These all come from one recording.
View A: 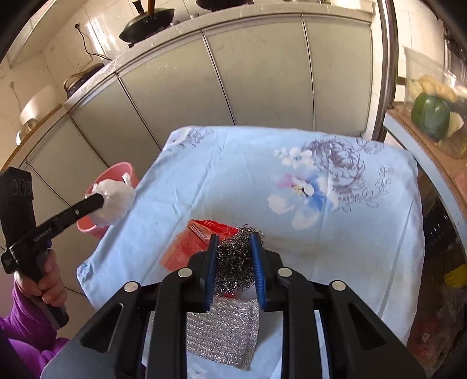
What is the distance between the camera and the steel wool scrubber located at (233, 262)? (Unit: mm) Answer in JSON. {"result_mm": 129}
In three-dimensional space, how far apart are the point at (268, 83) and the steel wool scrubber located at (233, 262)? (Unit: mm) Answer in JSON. {"result_mm": 741}
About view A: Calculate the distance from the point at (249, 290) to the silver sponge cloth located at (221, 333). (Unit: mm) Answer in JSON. {"result_mm": 58}
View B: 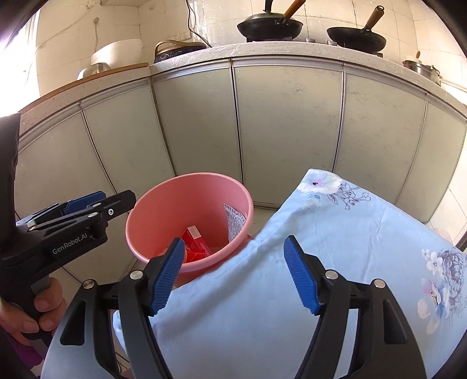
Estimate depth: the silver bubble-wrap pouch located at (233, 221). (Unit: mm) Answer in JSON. {"result_mm": 359}
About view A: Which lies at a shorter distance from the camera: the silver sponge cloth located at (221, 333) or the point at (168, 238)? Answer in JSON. {"result": "silver sponge cloth located at (221, 333)"}
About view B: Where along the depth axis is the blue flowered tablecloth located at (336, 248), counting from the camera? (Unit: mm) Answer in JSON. {"result_mm": 212}
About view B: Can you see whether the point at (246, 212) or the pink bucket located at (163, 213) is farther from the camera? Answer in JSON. {"result": "pink bucket located at (163, 213)"}
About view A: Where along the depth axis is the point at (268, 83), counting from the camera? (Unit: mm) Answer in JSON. {"result_mm": 644}
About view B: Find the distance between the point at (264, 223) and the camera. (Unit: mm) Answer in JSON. {"result_mm": 856}
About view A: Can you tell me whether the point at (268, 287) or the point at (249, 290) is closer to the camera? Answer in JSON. {"result": "point at (268, 287)"}
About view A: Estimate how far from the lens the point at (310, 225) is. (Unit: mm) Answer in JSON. {"result_mm": 209}
